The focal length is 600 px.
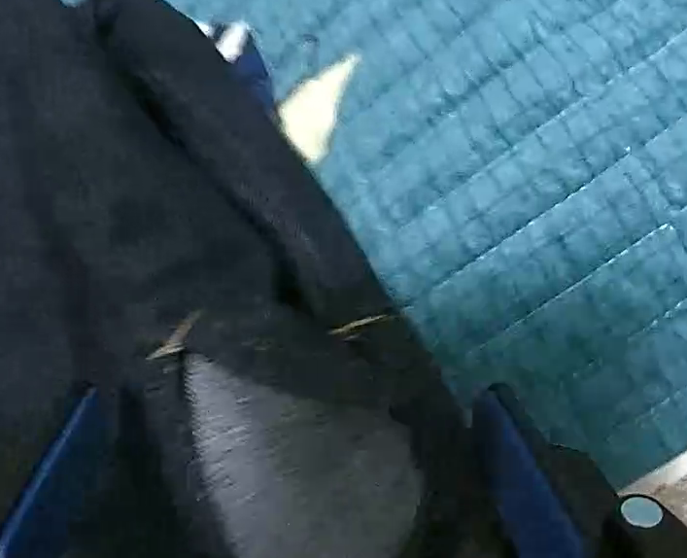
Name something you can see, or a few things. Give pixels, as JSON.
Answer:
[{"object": "dark cloth", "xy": [51, 207]}]

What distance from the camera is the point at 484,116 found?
14.4 centimetres

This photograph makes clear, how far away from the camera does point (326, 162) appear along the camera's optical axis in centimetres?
16.3

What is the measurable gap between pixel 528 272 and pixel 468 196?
0.024 m

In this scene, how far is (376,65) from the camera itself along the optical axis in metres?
0.161

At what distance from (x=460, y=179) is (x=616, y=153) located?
40 mm

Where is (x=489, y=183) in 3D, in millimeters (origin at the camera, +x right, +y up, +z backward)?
(36, 23, -141)

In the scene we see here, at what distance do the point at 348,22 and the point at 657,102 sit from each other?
9.2cm

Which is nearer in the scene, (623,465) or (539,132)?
(623,465)

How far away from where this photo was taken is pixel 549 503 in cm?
8.1

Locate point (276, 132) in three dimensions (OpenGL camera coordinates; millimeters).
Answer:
(-18, 40, -162)

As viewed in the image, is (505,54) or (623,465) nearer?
(623,465)

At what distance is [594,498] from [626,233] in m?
0.067

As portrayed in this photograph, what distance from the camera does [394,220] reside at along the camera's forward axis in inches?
5.96

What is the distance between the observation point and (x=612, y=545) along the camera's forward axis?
71 millimetres

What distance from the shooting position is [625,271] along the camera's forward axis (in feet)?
0.408

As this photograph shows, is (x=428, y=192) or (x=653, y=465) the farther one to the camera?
(x=428, y=192)

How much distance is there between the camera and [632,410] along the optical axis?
118 millimetres
